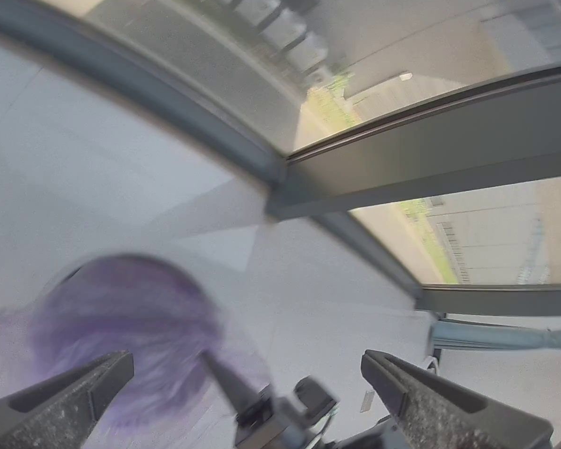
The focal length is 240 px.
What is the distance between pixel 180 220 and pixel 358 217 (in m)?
0.65

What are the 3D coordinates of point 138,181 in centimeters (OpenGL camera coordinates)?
(-28.7, 9.1, -44.5)

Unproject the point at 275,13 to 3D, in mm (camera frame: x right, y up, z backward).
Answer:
(4, 368, -354)

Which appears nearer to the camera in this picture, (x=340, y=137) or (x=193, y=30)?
(x=193, y=30)

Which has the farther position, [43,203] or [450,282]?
[450,282]

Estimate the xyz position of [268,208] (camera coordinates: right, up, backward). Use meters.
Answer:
(-0.031, 0.043, -0.666)

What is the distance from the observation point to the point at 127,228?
0.42m

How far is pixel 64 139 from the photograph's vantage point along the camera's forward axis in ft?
1.13

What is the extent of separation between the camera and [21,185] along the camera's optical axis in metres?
0.28

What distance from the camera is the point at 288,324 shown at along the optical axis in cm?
69.4

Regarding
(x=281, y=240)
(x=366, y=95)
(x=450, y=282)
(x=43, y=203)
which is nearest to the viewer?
(x=43, y=203)

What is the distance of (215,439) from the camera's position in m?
0.47

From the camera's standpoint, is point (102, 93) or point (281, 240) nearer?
point (102, 93)

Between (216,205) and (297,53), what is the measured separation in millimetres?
374

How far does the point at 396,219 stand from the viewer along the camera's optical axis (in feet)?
2.85

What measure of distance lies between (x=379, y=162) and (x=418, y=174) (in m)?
0.08

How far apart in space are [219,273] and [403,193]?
42.2 cm

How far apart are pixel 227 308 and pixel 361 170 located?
16.80 inches

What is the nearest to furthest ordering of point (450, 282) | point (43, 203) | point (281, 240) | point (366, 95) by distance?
point (43, 203) < point (366, 95) < point (281, 240) < point (450, 282)

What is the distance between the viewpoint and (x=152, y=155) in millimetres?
473

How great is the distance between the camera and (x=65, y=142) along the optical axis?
345 millimetres

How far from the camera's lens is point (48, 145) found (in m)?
0.32

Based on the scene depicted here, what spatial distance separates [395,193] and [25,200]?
2.167ft
